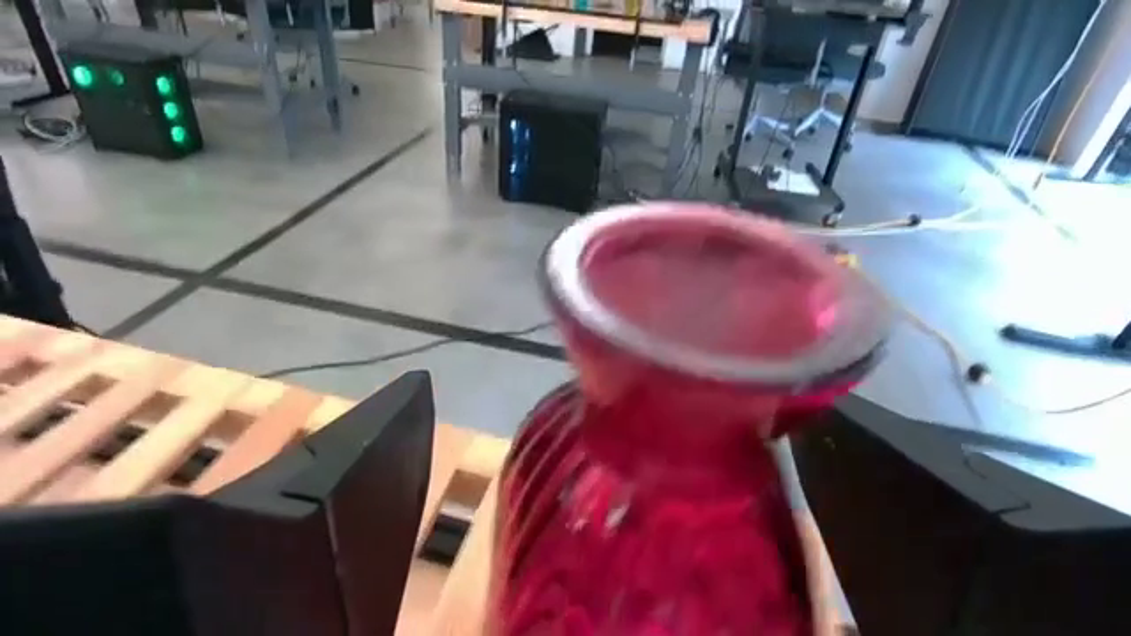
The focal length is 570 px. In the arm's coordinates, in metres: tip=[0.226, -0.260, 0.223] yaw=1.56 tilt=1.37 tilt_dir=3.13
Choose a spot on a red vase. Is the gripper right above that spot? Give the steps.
Red vase: at (610, 451)
Where the gripper would land: (619, 412)
Offset right in the image ≈ -0.005 m
Offset up in the image ≈ -0.024 m
Image right, in the arm's axes = (cos(yaw), sin(yaw)) = (cos(1.56), sin(1.56)) = (0.011, 1.000)
Image up, in the arm's axes = (-sin(yaw), cos(yaw)) = (-1.000, 0.011)
Move = offset right × image right + offset up × image up = -0.005 × (0.011, 1.000) + (-0.024) × (-1.000, 0.011) = (0.024, -0.005) m
Target = tip + move = (0.226, -0.260) + (0.024, -0.005) = (0.250, -0.265) m
Length of the move = √(0.024² + (-0.005)²) = 0.025 m
Lined up (within 0.02 m)? 0.025 ≥ 0.02, so no
